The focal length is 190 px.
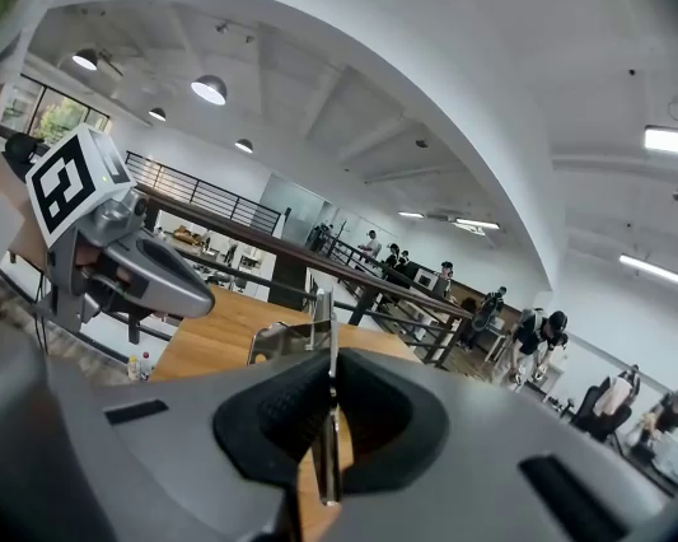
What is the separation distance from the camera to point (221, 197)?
4743 mm

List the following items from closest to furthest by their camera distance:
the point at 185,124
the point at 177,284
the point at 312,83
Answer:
the point at 177,284, the point at 312,83, the point at 185,124

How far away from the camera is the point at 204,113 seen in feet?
11.043

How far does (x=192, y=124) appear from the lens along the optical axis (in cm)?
343.9

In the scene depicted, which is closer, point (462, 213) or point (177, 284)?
point (177, 284)

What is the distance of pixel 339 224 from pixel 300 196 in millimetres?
1458

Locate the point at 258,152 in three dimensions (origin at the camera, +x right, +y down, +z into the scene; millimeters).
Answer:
(-2201, -3235, 4427)

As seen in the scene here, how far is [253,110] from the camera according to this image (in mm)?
3648

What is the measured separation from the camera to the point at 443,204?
4663mm

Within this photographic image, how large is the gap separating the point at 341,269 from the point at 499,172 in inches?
56.71

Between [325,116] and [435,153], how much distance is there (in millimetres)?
2420

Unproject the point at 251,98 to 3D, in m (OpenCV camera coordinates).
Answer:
(-2.045, -3.972, 3.198)

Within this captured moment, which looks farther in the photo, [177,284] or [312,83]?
[312,83]

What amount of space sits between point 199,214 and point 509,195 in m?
2.162

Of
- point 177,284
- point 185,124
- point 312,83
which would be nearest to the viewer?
point 177,284

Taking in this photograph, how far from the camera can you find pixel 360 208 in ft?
19.084

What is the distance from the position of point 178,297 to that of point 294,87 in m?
4.379

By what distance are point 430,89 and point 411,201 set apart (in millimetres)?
5127

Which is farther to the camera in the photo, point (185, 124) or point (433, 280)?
point (185, 124)

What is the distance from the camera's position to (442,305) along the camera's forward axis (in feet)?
4.646

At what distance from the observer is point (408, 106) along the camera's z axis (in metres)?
0.912

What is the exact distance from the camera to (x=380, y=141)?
3.393m

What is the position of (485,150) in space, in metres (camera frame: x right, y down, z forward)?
(1.051, -0.836, 1.014)
